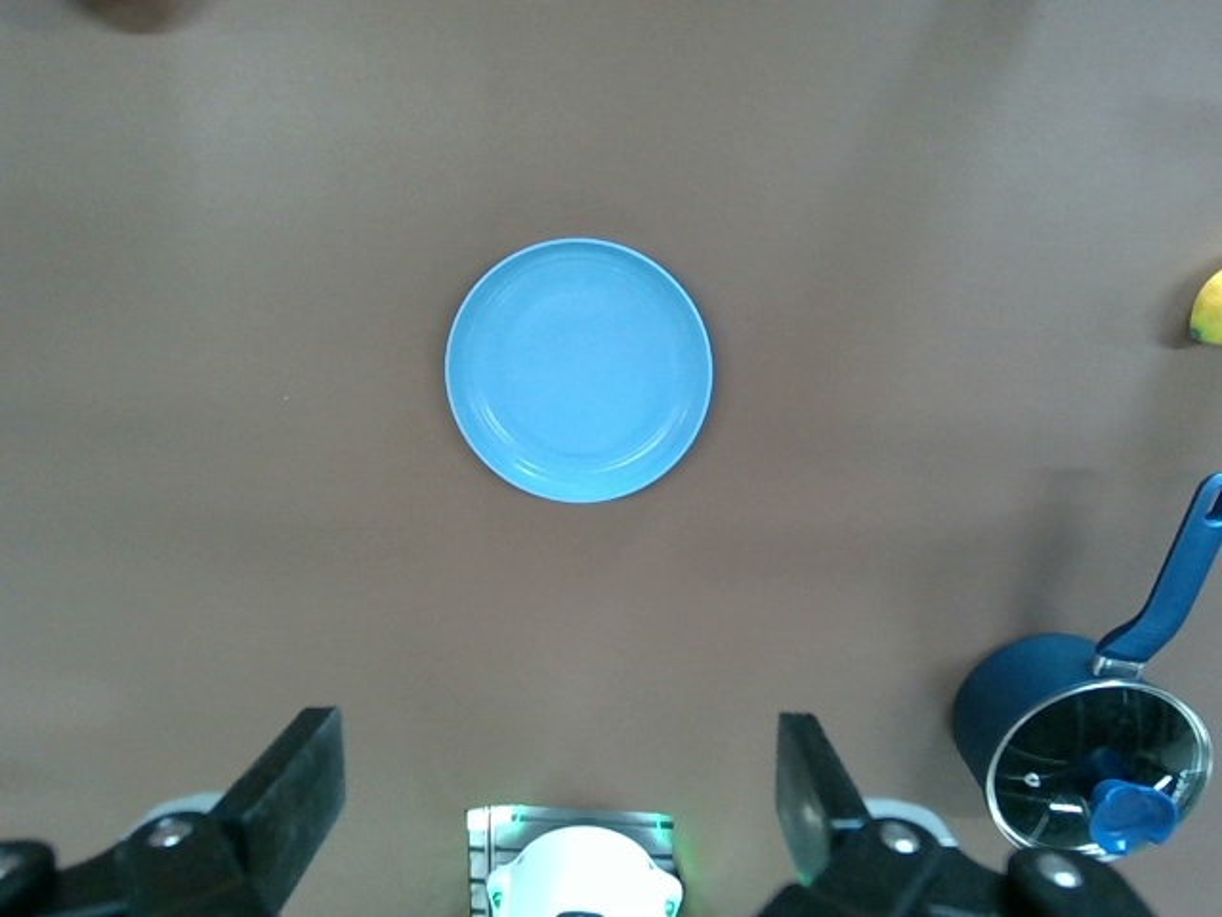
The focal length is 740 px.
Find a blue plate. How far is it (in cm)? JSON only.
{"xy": [579, 358], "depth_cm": 56.6}
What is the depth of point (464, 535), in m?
0.612
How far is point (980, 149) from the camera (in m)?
0.524
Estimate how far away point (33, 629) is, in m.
0.640
